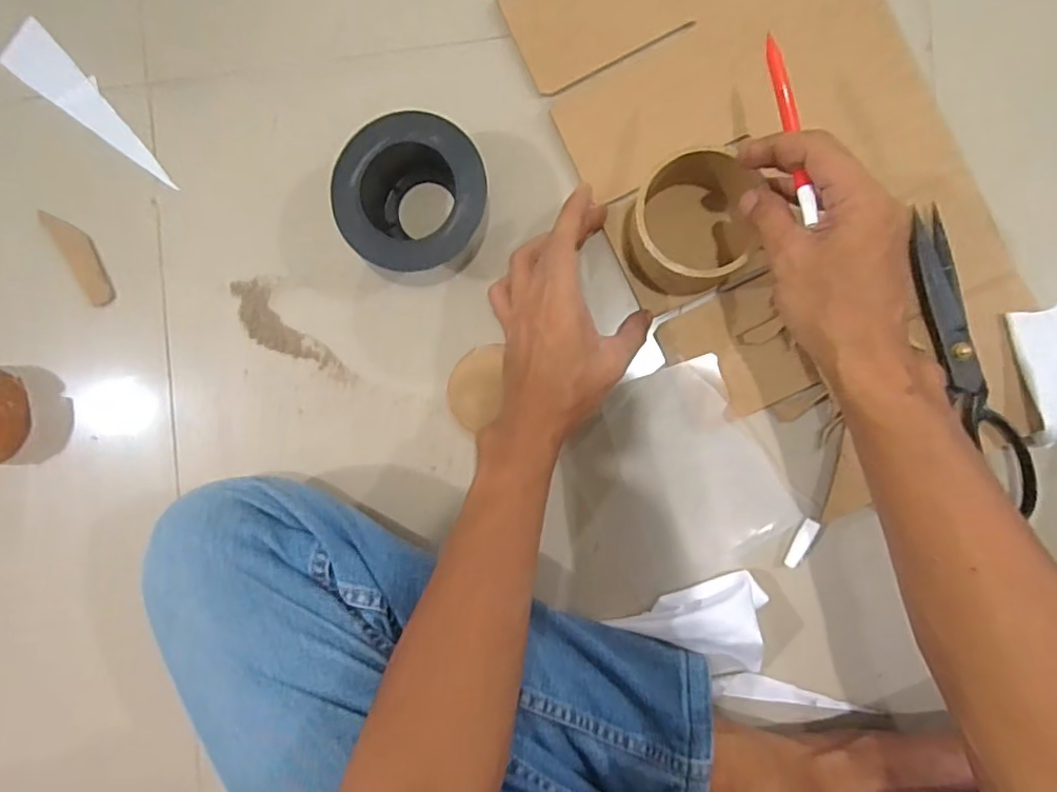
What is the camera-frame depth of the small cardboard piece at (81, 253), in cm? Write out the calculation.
Opposite edges: (46, 211), (105, 307)
Real size across the view ≈ 9.2 cm
Size in the image = √((105 - 46)² + (307 - 211)²) = 113 px
Focal length ≈ 610 px
Depth = focal length · real size / size in the image = 610 · 9.2 / 113 = 49.7 cm
